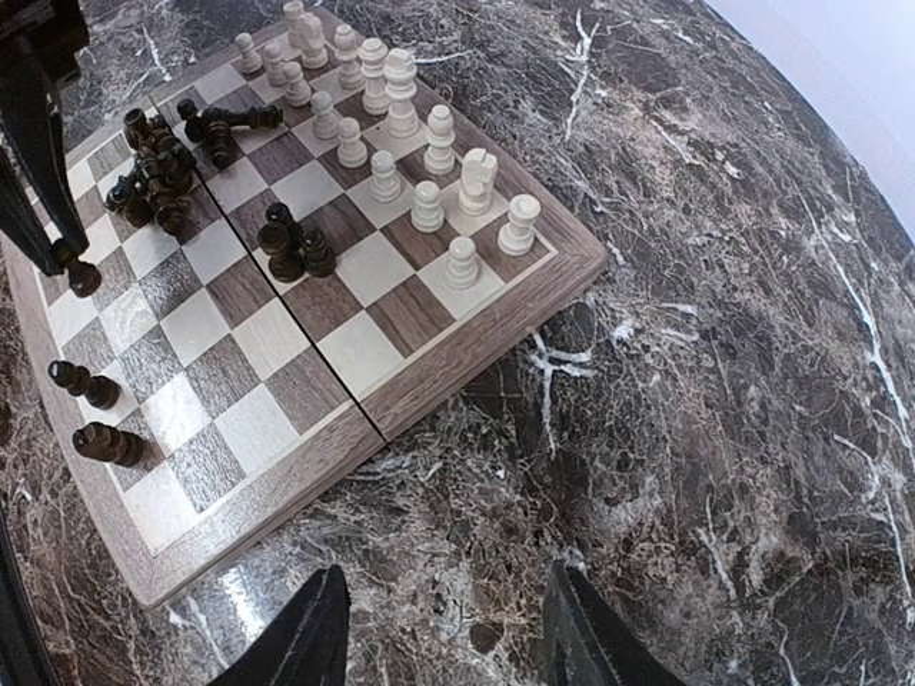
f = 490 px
| L/R of the chessboard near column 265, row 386 w.r.t. gripper | Left |
| gripper lateral delta to the small dark brown pawn near column 288, row 267 | Left: 73 mm |
| the small dark brown pawn near column 288, row 267 along-axis offset from the jaw tips | 148 mm |
| end effector approach offset of the chessboard | 118 mm |
| the small dark brown pawn near column 288, row 267 vert. offset from the gripper axis, wrist cam | Up: 26 mm |
